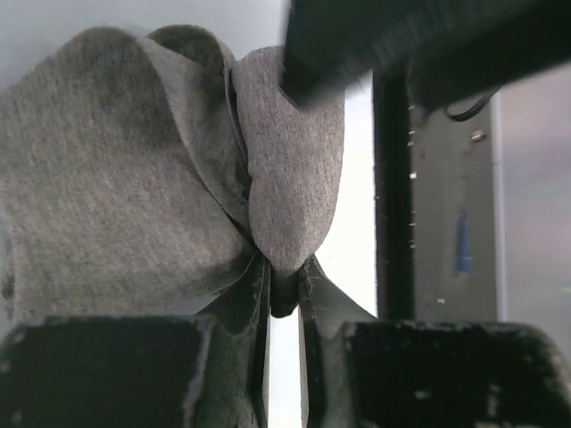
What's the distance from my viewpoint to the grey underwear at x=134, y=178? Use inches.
4.5 inches
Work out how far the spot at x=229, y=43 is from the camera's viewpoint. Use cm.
14.7 centimeters
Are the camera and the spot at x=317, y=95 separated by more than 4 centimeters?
yep
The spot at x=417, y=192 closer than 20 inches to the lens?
yep
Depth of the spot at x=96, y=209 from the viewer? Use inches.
4.2 inches
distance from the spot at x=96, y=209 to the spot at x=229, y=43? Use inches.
3.5 inches
